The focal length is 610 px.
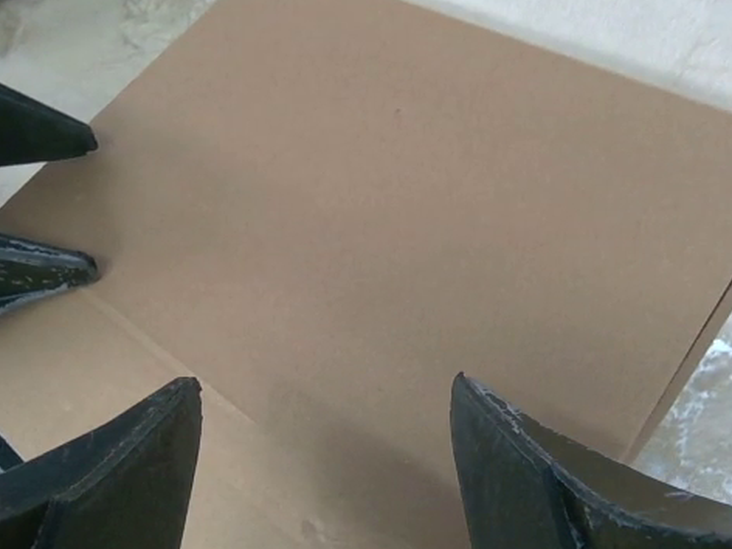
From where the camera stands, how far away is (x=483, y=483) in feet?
0.372

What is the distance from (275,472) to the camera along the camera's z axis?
180mm

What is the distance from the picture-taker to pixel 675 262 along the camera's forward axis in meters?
0.196

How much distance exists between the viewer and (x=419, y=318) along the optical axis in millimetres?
197

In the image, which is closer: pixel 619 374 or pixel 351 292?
pixel 619 374

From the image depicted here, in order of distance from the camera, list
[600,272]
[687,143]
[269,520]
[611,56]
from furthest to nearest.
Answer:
[611,56] → [687,143] → [600,272] → [269,520]

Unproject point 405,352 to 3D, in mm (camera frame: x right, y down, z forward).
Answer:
(12, 25, 192)

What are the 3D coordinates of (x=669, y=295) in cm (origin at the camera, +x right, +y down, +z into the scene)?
(9.3, 0.7, 19.1)

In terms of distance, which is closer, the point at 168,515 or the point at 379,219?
the point at 168,515

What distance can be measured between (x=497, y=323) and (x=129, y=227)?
5.67 inches

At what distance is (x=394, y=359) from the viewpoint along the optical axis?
192 millimetres

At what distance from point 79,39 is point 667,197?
43.0 centimetres

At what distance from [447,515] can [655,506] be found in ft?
0.342

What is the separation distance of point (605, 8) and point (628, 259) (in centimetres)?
15.9

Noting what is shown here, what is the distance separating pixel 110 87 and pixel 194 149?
0.236m

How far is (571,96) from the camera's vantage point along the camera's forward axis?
0.234 metres

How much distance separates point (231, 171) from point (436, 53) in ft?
0.317

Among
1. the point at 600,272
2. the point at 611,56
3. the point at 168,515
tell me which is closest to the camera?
the point at 168,515

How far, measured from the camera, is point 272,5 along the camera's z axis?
0.948 feet

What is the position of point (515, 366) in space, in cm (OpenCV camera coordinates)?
(4.5, 2.8, 18.5)

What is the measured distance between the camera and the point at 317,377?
0.192 metres

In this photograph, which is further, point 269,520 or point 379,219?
point 379,219

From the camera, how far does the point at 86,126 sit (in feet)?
0.810
